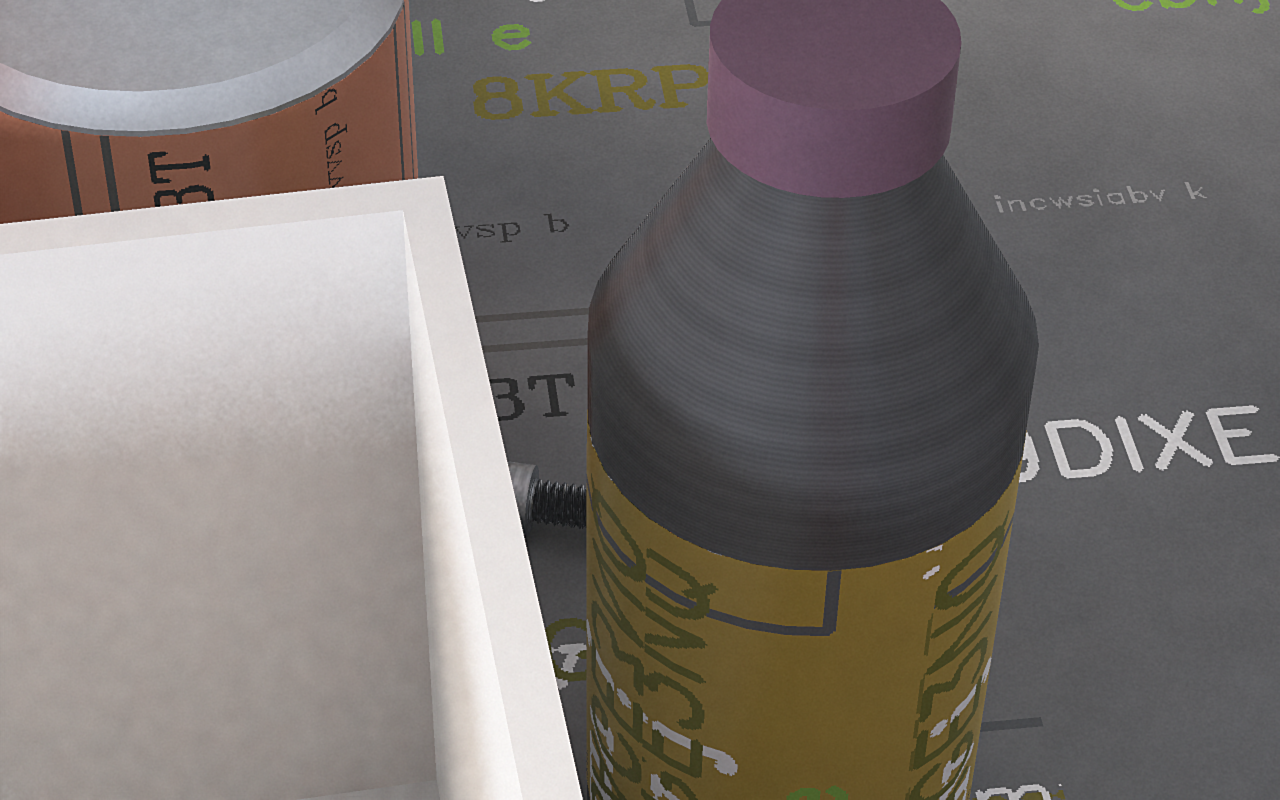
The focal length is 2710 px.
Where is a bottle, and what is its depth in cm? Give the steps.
Location: (804, 431)
Edge pixels: (588, 399), (1030, 400)
Apparent size = √((1030 − 588)² + (400 − 399)²) = 442 px
Physical size ≈ 5.7 cm
Depth = focal length × physical size ÷ apparent size = 2710 × 5.7 ÷ 442 = 34.9 cm
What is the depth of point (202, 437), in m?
0.371
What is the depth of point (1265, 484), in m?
0.486
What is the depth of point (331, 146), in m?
0.401
